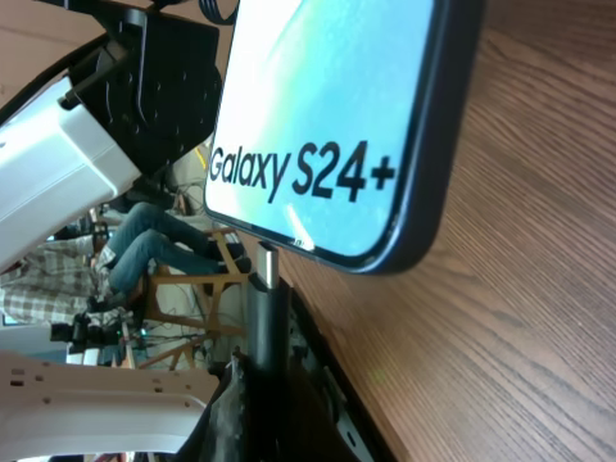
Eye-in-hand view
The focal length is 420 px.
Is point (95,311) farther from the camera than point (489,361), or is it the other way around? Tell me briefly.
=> point (95,311)
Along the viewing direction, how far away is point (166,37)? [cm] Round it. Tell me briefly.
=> About 18 cm from the camera.
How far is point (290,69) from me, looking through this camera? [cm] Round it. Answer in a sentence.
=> That's 7 cm.
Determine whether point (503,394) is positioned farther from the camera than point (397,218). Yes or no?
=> Yes.
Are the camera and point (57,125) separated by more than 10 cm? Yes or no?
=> Yes.
